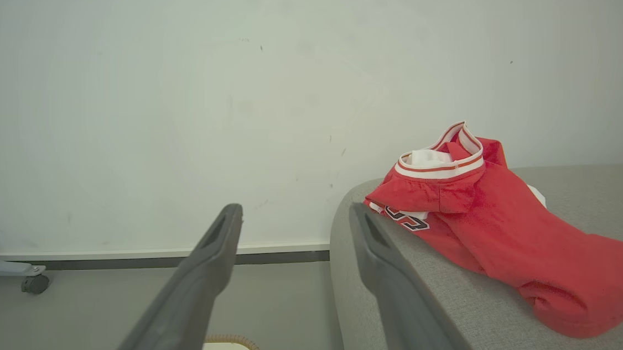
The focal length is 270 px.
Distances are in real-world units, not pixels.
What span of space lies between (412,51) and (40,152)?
3.090 feet

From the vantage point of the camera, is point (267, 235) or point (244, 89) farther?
point (267, 235)

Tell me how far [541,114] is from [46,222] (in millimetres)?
1358

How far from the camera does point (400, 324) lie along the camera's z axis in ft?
0.207

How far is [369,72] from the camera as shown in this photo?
2.043ft

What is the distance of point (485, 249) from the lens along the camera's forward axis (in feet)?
0.851

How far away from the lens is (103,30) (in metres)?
0.579

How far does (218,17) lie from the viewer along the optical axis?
58.0 cm

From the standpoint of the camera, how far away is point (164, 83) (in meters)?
0.619

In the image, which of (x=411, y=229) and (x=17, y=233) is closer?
(x=411, y=229)

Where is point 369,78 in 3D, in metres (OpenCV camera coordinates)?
(0.129, -0.213, 0.628)

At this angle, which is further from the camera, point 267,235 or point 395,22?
point 267,235

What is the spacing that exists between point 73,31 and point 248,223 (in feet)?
1.922

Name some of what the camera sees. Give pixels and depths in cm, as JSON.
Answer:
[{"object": "seat", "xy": [587, 349], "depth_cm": 19.0}, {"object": "clothing", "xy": [504, 233], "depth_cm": 26.5}]

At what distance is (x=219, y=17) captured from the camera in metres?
0.581

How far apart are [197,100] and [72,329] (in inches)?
25.57

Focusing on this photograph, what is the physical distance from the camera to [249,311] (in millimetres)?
649

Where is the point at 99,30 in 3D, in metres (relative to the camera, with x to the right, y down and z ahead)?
(-0.455, -0.312, 0.579)
